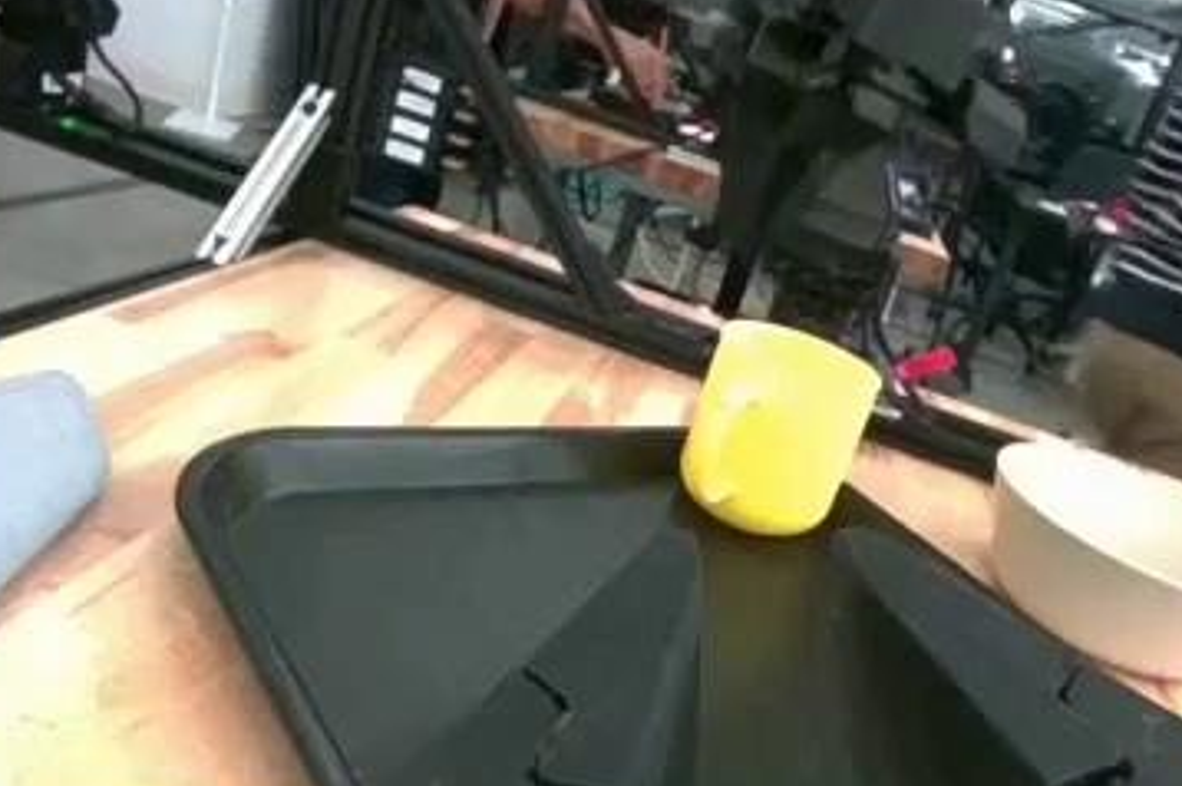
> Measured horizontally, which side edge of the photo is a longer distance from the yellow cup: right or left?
left
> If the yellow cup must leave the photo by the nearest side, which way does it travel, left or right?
right
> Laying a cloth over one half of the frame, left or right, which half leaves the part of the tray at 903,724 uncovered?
left
